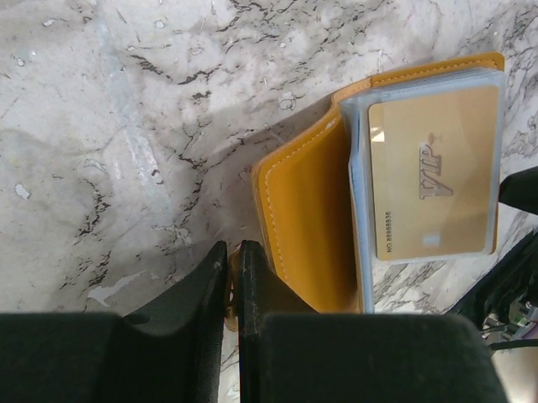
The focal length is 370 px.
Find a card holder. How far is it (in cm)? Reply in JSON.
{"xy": [301, 183], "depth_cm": 14.3}
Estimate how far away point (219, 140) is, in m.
0.14
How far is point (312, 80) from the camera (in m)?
0.15
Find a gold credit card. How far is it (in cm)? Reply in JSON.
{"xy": [431, 130], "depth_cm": 15.7}
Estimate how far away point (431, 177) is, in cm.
16.7
